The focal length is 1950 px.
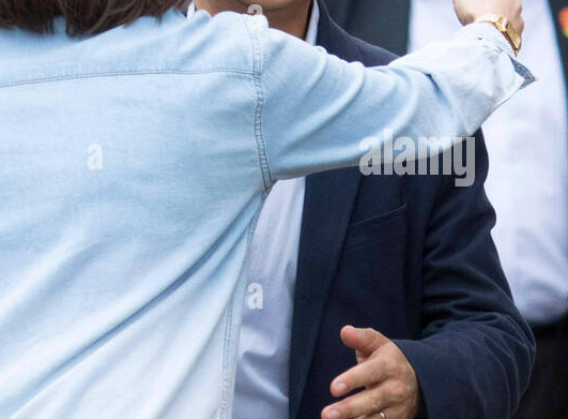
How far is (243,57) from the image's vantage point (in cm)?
249

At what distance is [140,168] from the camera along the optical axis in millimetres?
2428

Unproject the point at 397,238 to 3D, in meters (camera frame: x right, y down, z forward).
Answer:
(0.18, 0.05, 3.11)

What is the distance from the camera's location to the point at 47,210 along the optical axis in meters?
2.41

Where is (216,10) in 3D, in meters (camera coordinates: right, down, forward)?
(-0.11, -0.33, 3.26)

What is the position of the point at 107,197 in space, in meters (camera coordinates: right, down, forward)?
(-0.22, -0.01, 2.42)

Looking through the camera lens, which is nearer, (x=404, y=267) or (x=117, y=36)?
(x=117, y=36)

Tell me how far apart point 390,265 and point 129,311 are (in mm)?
782

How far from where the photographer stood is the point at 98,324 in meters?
2.40

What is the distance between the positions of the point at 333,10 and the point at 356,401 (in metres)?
2.43

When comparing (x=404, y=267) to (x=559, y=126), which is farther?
(x=559, y=126)

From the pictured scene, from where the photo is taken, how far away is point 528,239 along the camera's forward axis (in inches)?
186

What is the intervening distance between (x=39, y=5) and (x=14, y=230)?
289 millimetres

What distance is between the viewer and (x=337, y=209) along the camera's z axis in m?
3.07

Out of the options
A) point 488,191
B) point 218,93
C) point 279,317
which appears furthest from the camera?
point 488,191

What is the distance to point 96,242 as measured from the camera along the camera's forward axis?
2.41 m

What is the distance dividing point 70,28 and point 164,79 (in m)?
0.14

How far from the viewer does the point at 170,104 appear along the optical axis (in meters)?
2.45

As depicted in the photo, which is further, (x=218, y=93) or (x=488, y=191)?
(x=488, y=191)

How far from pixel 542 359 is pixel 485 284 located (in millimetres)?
1589

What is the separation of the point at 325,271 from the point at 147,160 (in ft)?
2.21

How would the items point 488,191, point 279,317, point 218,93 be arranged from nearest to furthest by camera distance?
point 218,93 → point 279,317 → point 488,191

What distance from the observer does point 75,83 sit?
245cm
